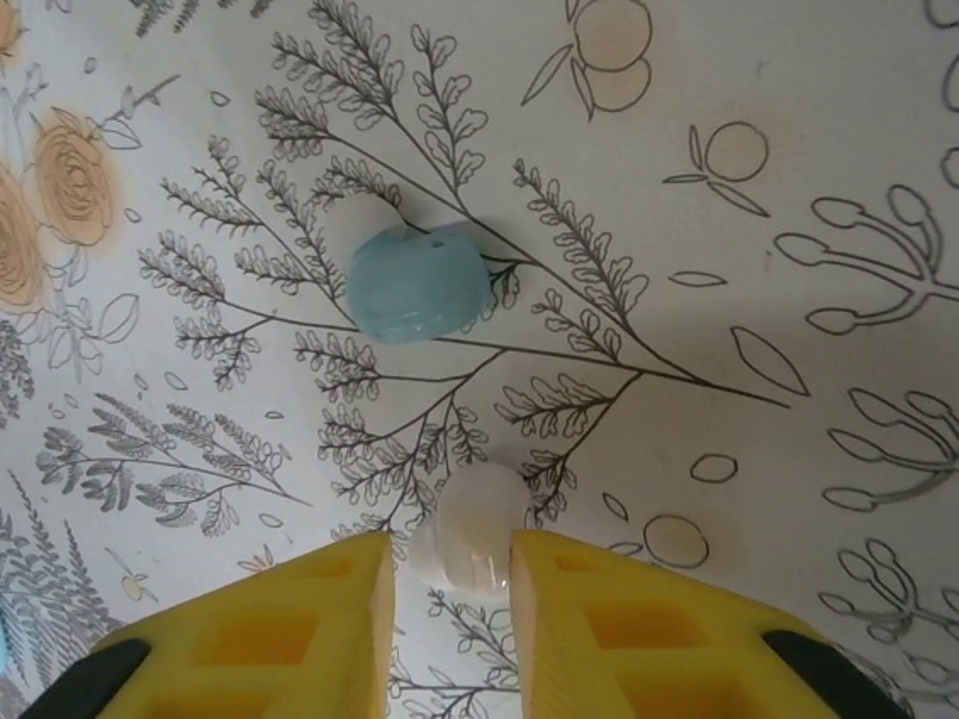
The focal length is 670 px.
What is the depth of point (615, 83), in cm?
8.1
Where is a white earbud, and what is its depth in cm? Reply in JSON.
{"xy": [474, 529], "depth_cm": 10.4}
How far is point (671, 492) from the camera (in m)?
0.09
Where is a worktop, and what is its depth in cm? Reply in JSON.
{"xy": [815, 211], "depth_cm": 7.4}
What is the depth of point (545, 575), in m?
0.07
